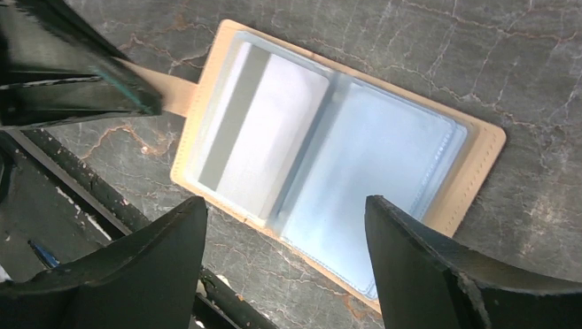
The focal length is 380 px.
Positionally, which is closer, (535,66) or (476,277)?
(476,277)

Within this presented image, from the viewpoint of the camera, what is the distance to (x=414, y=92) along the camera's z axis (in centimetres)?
18.3

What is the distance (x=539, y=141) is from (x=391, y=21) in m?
0.086

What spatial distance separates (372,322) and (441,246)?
0.402ft

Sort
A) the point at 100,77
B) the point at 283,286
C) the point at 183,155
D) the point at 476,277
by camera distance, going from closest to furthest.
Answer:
the point at 476,277, the point at 100,77, the point at 283,286, the point at 183,155

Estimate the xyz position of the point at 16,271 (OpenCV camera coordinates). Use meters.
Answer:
(-0.257, 0.100, 0.354)

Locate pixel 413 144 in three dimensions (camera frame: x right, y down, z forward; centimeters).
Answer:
(5.8, -0.9, 18.1)

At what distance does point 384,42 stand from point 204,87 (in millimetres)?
109

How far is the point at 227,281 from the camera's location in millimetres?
242

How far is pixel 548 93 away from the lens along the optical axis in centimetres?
15.8

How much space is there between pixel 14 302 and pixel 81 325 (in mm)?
17

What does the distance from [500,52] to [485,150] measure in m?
0.043

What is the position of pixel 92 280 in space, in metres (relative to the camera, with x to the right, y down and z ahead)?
(-0.036, 0.021, 0.070)

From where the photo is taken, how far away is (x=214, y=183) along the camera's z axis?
0.231 m

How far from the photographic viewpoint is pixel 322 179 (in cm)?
20.0

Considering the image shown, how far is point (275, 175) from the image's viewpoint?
0.695 feet

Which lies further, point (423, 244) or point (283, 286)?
point (283, 286)

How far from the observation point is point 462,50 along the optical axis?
0.173 m

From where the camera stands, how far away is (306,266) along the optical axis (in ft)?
0.707

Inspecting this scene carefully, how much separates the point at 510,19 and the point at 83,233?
32.6cm

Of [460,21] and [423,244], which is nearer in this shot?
[423,244]

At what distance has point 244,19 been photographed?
0.229m

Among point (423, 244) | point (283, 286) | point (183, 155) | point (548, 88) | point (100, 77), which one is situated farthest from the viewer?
point (183, 155)
